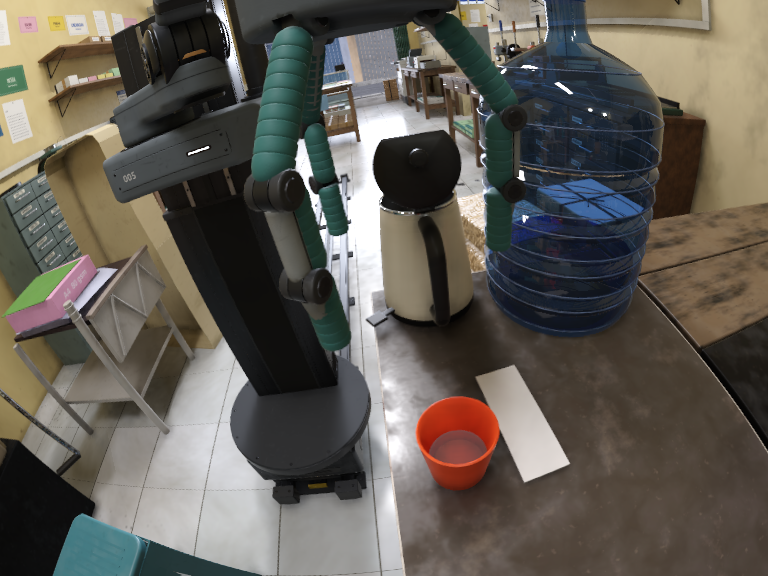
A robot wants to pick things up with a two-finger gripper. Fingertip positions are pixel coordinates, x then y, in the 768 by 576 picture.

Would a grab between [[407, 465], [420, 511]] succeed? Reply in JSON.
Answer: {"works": false, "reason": "slips"}

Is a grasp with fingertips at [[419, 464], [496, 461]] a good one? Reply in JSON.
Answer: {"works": true}

